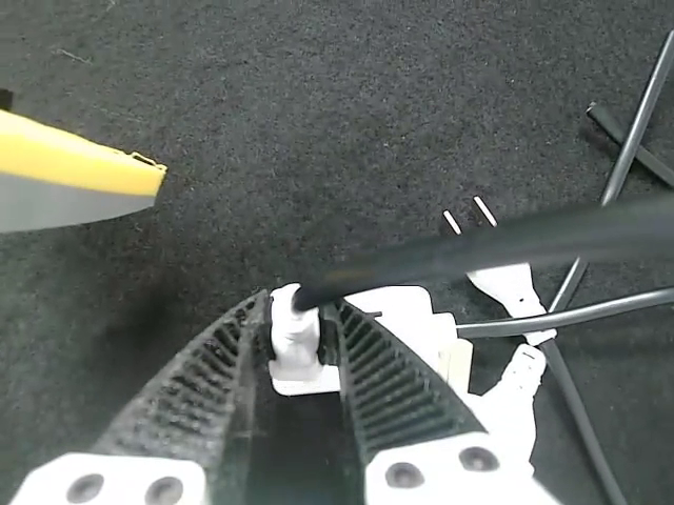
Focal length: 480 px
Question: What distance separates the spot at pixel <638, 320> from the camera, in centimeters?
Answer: 16.1 centimeters.

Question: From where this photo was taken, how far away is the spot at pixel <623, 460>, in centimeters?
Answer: 14.7 centimeters.

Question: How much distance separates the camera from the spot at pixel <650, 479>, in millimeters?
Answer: 146 millimeters.

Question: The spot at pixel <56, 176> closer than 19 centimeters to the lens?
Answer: Yes.

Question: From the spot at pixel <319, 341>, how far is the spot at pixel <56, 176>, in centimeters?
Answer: 7.2 centimeters.

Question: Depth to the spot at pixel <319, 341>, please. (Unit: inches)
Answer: 4.9 inches.

